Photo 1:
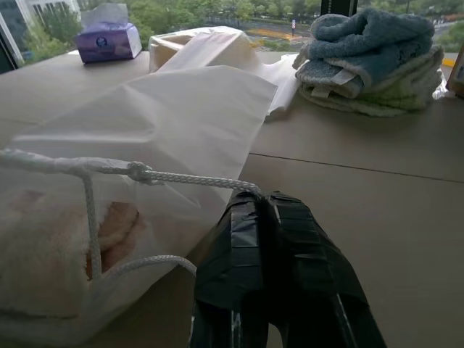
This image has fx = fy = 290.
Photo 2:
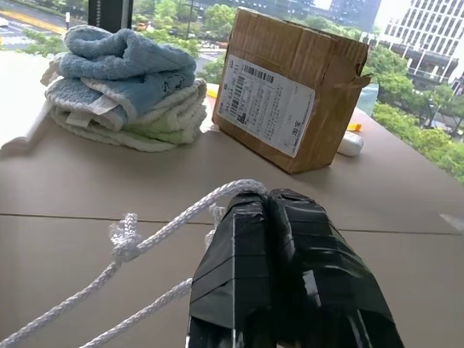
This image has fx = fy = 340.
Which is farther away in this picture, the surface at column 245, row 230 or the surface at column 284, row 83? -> the surface at column 284, row 83
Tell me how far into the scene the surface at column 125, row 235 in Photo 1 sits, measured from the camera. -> 5.4 inches
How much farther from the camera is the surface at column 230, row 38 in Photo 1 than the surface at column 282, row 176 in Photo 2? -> 3.1 inches
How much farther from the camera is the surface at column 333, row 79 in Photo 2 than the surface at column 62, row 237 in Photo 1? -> 8.3 inches
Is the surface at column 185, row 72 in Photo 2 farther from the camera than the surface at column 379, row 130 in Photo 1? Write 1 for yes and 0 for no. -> 1
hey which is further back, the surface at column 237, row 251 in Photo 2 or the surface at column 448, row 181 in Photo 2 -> the surface at column 448, row 181 in Photo 2
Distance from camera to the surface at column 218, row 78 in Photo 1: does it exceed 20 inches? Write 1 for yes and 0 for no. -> 0
